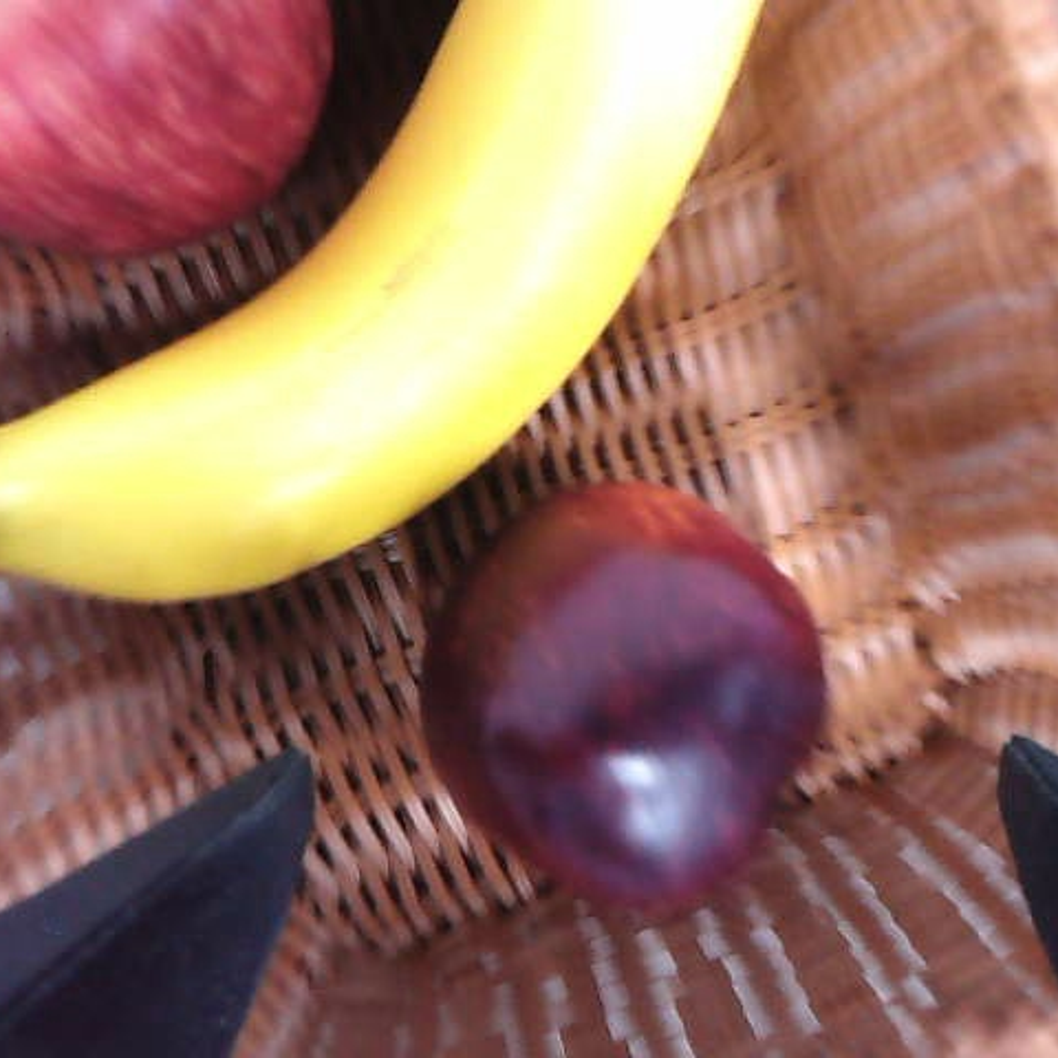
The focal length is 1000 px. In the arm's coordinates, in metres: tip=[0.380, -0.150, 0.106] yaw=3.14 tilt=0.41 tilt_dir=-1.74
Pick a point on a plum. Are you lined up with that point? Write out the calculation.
Plum: at (629, 695)
Spot straight below the gripper: (663, 759)
Error right in the picture ≈ -0.004 m
Error up in the picture ≈ 0.008 m
Picture right, in the arm's axes = (cos(yaw), sin(yaw)) = (cos(3.14), sin(3.14)) = (-1.000, 0.002)
Picture up, in the arm's axes = (-sin(yaw), cos(yaw)) = (-0.002, -1.000)
Move = error right × picture right + error up × picture up = -0.004 × (-1.000, 0.002) + 0.008 × (-0.002, -1.000) = (0.004, -0.008) m
Goal = tip + move = (0.380, -0.150) + (0.004, -0.008) = (0.384, -0.158) m
Length of the move = √(0.004² + (-0.008)²) = 0.009 m
Lined up (within 0.02 m)? 0.009 < 0.02, so yes
